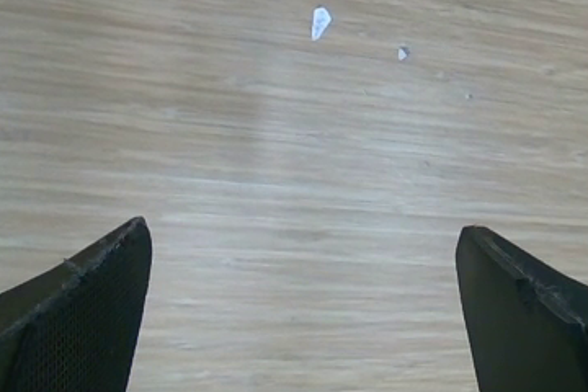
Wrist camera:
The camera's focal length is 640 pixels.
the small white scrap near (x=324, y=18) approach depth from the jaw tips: 175 mm.
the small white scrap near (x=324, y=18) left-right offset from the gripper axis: 5 mm to the right.
